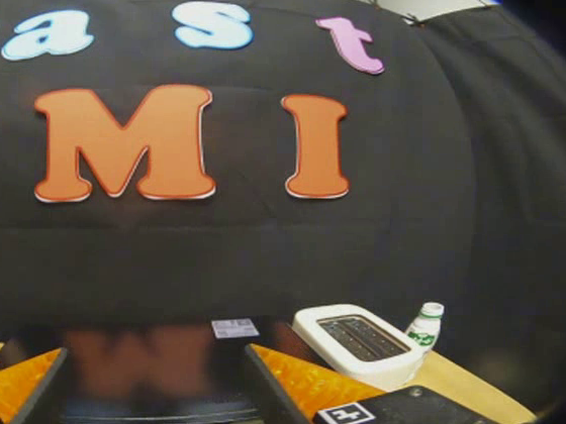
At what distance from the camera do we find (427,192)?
0.914m

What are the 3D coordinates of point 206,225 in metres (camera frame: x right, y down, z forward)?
(-0.167, 0.034, 0.713)

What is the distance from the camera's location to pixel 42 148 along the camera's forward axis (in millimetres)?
580

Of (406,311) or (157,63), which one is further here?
(406,311)

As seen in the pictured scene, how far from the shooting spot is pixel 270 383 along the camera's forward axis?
114 mm

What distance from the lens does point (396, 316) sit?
36.25 inches

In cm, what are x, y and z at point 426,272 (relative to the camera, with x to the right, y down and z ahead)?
(45.8, 18.7, 93.8)

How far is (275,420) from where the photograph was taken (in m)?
0.101

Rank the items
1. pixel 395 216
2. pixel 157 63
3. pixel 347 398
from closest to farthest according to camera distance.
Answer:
pixel 347 398, pixel 157 63, pixel 395 216

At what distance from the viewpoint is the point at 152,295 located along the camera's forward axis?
0.685 meters

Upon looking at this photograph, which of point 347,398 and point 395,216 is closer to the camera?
point 347,398

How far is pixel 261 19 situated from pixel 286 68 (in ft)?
0.573

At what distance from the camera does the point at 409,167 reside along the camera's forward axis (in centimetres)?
88.8

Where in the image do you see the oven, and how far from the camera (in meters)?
(149, 379), 0.243 meters

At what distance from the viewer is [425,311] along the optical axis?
0.475 m

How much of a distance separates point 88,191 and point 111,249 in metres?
0.161

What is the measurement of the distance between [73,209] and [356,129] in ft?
2.367

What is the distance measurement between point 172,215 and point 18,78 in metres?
0.551
